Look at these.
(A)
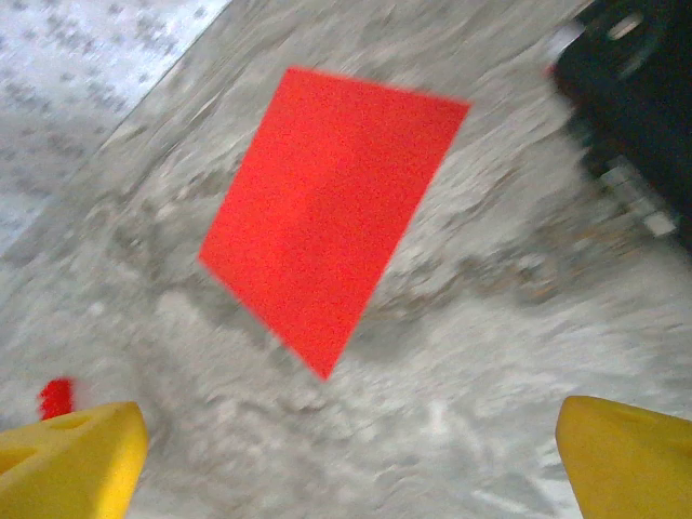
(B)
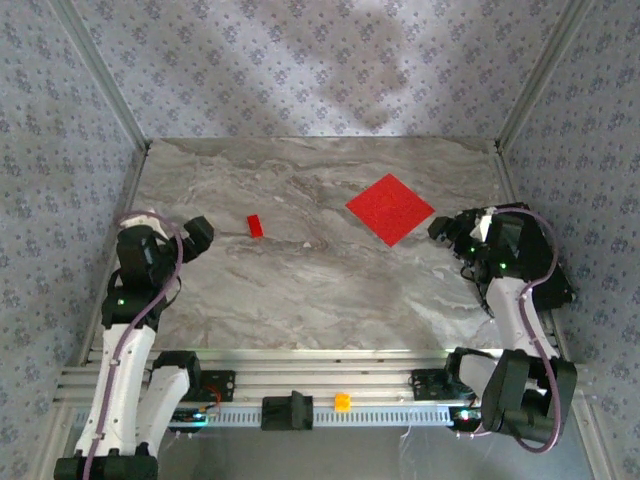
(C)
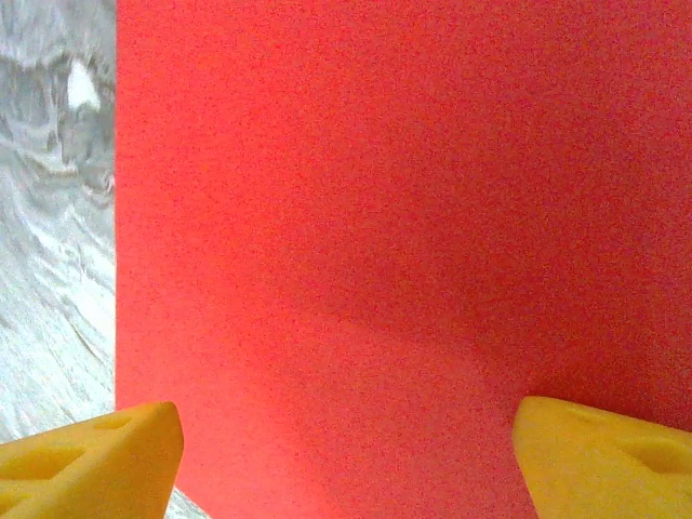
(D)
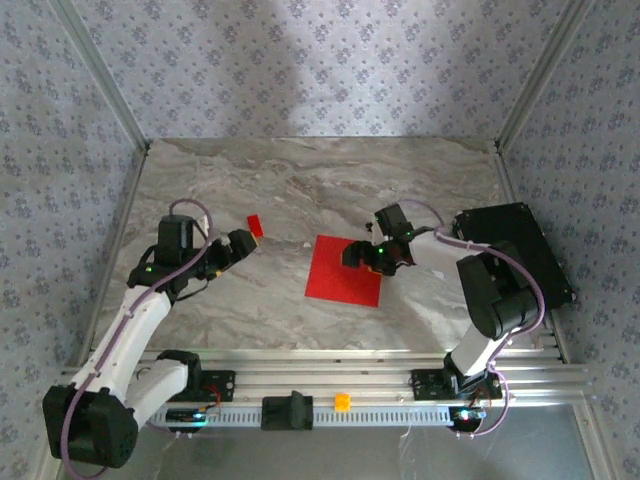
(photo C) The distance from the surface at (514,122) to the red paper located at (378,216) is 4 centimetres.
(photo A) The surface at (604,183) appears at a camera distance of 19 centimetres.
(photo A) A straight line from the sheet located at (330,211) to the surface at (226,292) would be 12 centimetres long.
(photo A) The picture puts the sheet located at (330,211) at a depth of 29 centimetres.
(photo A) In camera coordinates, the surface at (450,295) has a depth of 23 centimetres.
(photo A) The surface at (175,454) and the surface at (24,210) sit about 58 centimetres from each other.
